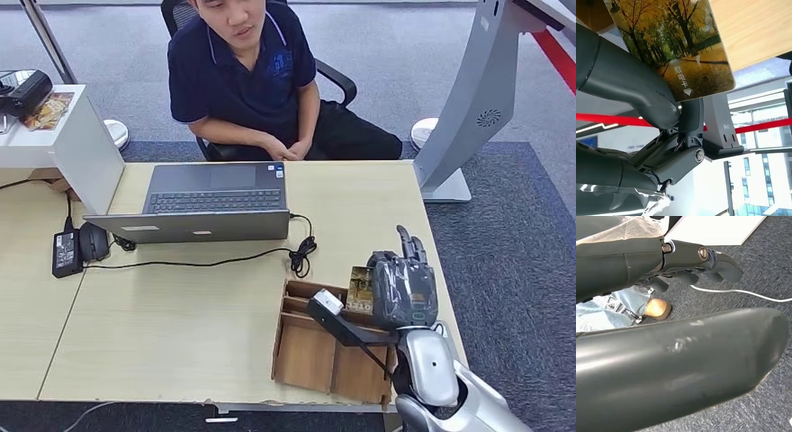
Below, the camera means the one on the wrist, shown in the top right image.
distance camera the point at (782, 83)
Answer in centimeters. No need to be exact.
Around 341 cm.
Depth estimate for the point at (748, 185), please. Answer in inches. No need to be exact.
Approximately 160 in.
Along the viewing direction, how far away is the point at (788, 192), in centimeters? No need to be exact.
Depth: 362 cm.
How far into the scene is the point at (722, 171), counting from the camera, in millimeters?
Estimated at 4206 mm.
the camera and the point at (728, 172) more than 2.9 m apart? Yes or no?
yes
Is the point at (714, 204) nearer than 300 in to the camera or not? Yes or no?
yes
